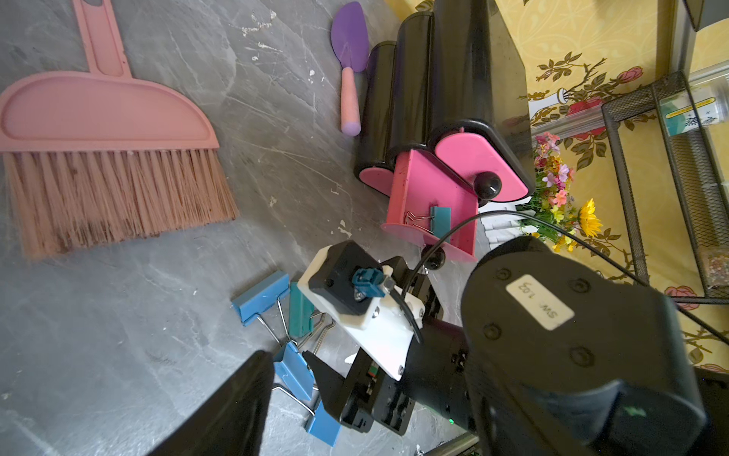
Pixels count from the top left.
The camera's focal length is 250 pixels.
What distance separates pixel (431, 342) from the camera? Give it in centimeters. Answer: 17.5 centimeters
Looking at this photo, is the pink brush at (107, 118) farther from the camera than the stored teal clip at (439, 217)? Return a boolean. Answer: false
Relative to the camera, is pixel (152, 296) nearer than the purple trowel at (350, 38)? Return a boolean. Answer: true
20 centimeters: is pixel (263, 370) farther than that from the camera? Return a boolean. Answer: false
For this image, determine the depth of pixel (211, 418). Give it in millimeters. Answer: 68 millimeters
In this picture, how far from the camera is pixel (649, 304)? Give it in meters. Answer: 0.087 meters
